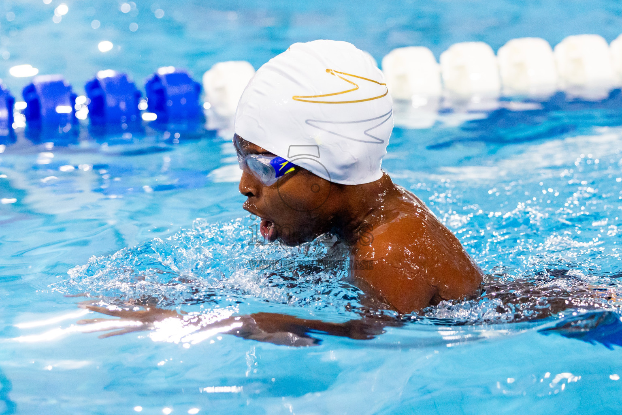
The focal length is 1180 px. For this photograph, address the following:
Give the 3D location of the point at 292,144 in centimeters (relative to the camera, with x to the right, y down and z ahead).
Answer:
(-6, -22, 402)

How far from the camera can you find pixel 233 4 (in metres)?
19.9

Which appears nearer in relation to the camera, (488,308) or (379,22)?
(488,308)

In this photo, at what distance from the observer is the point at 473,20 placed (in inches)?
762

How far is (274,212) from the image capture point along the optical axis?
167 inches

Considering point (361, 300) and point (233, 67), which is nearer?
point (361, 300)

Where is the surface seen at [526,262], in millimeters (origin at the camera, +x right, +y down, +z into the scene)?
(1040, 265, 5699)

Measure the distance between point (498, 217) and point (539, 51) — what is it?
7.66 meters

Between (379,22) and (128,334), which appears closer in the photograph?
(128,334)

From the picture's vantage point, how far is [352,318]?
13.5ft

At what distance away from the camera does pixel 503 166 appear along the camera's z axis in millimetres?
8687

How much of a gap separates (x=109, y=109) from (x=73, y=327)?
766cm

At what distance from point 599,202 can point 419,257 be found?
3.42m

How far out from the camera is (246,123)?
4.10m

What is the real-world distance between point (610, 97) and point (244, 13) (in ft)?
27.2

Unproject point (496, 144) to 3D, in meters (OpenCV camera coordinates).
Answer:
(1.54, -0.52, 9.81)

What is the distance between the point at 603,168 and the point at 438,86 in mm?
5375

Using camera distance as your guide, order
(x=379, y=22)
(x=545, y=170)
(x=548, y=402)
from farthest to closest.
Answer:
1. (x=379, y=22)
2. (x=545, y=170)
3. (x=548, y=402)

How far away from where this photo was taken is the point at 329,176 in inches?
162

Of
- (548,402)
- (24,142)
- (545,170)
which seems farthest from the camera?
(24,142)

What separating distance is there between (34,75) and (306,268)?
1029 centimetres

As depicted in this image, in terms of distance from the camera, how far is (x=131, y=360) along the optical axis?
12.4ft

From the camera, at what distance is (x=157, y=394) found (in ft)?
11.4
